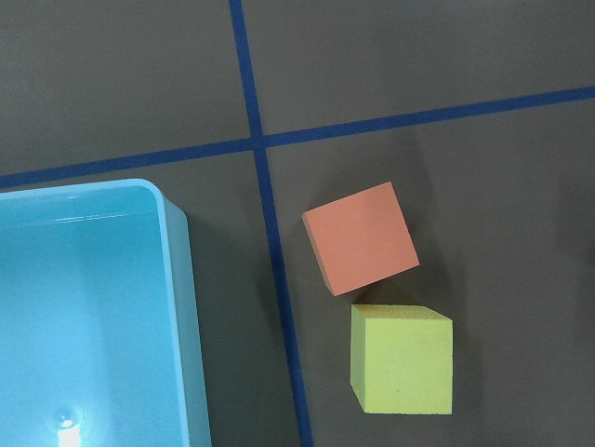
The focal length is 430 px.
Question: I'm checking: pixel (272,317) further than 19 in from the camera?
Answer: nope

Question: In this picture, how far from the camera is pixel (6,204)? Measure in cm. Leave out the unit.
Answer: 26.1

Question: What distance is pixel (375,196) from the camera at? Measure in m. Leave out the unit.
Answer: 0.297

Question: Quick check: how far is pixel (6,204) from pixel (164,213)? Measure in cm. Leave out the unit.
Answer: 10.1

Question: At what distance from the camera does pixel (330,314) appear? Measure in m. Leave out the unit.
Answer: 0.352

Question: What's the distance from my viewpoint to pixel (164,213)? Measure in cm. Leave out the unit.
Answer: 24.9

